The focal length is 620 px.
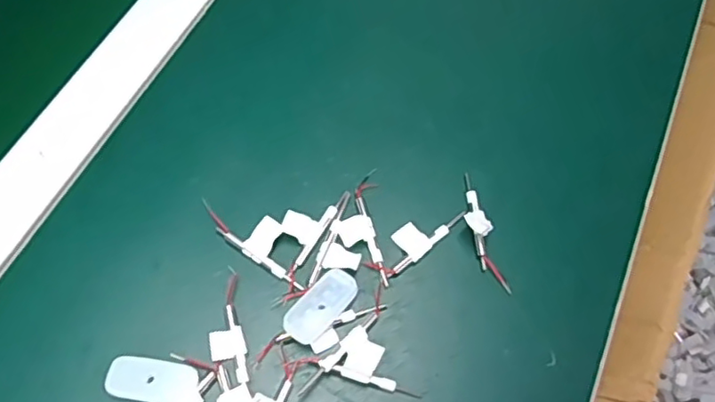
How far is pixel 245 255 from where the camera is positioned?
0.329 m

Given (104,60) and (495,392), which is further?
(104,60)

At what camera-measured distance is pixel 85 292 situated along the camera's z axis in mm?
316

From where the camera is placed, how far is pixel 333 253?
1.093 ft

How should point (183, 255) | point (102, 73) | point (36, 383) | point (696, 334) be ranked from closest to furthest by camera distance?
point (36, 383)
point (183, 255)
point (102, 73)
point (696, 334)

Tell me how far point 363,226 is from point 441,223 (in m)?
0.045

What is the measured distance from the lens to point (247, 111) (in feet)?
1.237

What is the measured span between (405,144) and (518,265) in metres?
0.097

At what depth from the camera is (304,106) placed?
38.6 centimetres

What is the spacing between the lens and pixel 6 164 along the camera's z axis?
0.344 m

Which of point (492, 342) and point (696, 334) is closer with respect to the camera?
point (492, 342)

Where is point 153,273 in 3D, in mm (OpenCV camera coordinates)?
(-107, 38, 324)

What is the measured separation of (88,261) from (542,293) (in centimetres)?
24.5

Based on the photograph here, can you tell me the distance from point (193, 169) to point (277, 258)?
0.075 metres

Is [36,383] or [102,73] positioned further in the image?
[102,73]

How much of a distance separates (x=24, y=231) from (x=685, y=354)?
0.690 m

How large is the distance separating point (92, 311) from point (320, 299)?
11.4 centimetres

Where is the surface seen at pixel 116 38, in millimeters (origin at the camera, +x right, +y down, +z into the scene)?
(-149, -100, 382)

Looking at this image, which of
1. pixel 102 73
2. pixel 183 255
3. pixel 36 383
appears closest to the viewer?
pixel 36 383

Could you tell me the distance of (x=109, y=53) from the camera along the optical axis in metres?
0.377

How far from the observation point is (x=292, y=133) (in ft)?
1.229

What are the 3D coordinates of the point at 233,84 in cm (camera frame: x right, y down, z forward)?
(-7.7, -7.2, 38.4)

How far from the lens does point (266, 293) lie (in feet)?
1.058
